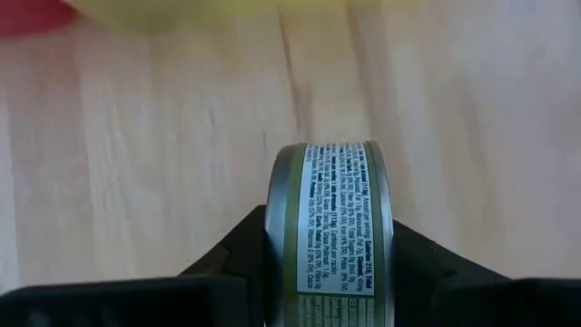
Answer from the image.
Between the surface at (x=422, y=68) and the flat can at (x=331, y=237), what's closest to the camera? flat can at (x=331, y=237)
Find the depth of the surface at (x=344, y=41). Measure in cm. 20.2
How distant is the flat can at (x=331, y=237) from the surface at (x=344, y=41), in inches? 6.6
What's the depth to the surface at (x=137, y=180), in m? 0.189
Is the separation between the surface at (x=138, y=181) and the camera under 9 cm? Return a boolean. false
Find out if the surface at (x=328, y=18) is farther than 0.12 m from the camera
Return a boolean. true
